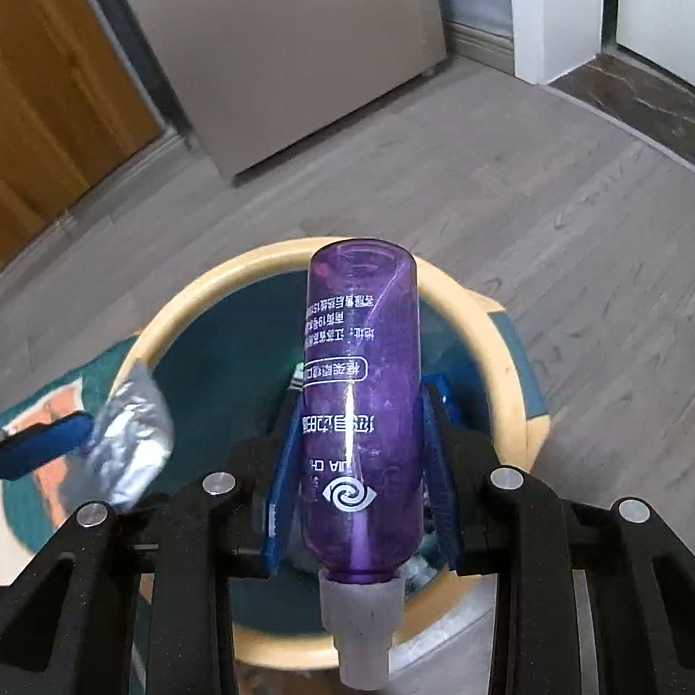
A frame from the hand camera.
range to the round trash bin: 31.8 centimetres
